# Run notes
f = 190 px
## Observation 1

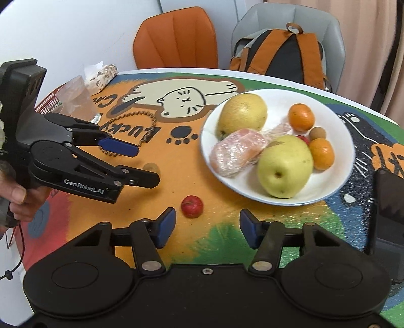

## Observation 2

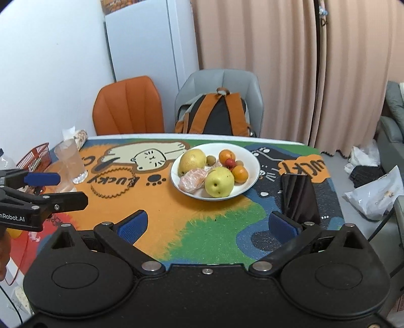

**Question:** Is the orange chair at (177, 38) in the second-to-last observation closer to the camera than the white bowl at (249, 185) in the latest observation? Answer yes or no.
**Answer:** no

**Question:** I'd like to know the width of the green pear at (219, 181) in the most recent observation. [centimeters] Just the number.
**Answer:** 6.0

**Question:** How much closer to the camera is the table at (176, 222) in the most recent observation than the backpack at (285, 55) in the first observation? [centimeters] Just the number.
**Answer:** 14.7

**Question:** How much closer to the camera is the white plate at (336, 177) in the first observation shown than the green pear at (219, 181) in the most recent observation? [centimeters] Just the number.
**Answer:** 18.1

